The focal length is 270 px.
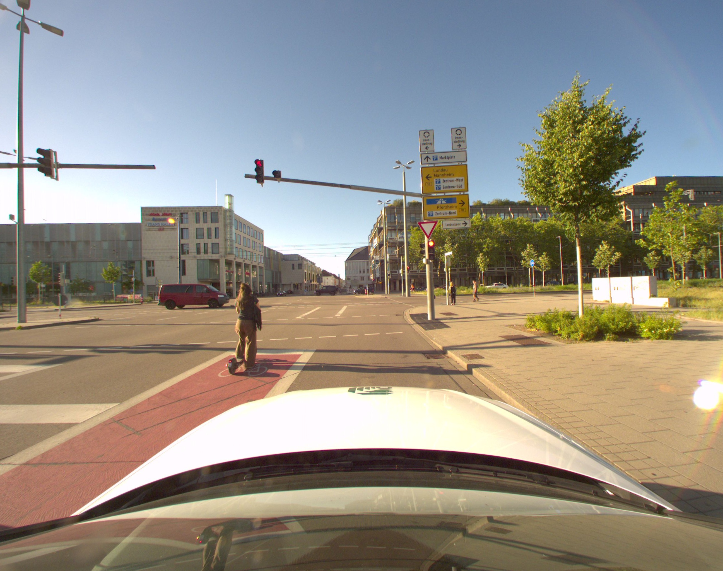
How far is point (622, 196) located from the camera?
692 cm

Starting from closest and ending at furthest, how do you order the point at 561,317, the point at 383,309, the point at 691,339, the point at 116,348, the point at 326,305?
the point at 691,339, the point at 116,348, the point at 561,317, the point at 383,309, the point at 326,305

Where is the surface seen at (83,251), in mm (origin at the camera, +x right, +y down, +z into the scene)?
(-62093, -6969, 59309)

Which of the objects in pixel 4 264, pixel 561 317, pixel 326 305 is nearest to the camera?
pixel 561 317

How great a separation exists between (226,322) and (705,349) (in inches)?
558

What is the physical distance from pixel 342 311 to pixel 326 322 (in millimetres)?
4245

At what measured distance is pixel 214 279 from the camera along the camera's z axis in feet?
210

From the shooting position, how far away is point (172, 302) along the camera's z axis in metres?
20.7

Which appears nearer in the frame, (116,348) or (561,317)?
(116,348)

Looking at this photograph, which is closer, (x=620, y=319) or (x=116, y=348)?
(x=620, y=319)

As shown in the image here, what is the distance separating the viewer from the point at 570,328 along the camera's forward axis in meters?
6.40

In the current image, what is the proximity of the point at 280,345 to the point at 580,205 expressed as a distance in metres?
8.82

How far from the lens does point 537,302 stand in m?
17.2

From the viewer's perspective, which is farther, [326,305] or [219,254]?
[219,254]

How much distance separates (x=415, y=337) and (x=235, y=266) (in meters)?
69.1

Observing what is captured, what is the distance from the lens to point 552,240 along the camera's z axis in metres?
58.5

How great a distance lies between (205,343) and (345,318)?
6.02m

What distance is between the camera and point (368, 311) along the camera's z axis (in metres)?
15.4

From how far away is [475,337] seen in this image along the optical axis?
7.19 metres

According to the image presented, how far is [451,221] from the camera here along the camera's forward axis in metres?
11.1

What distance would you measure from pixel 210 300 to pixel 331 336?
17599 mm

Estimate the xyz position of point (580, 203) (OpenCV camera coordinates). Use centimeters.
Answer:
(577, -214, 731)

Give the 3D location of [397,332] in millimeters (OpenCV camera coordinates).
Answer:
(957, 1491, 8431)
